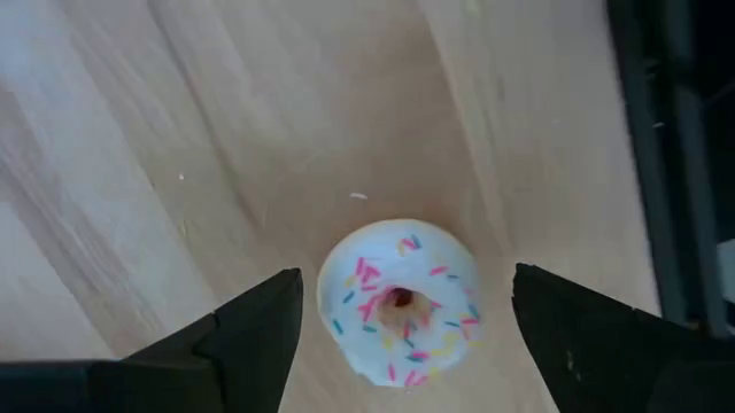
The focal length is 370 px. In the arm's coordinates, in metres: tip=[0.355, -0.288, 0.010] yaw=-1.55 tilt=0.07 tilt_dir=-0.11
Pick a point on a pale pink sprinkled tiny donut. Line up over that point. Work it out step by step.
Pale pink sprinkled tiny donut: at (400, 304)
Going straight down, the gripper lands at: (404, 275)
Gap right in the picture ≈ -0.002 m
Gap up in the picture ≈ -0.005 m
Picture right, in the arm's axes = (cos(yaw), sin(yaw)) = (cos(-1.55), sin(-1.55)) = (0.021, -1.000)
Picture up, in the arm's axes = (-sin(yaw), cos(yaw)) = (1.000, 0.021)
Move = gap right × picture right + gap up × picture up = -0.002 × (0.021, -1.000) + (-0.005) × (1.000, 0.021) = (-0.005, 0.002) m
Target = tip + move = (0.355, -0.288) + (-0.005, 0.002) = (0.350, -0.286) m
Distance to move = √((-0.005)² + 0.002²) = 0.005 m
Lined up before the move (within 0.02 m)? 0.005 < 0.02, so yes
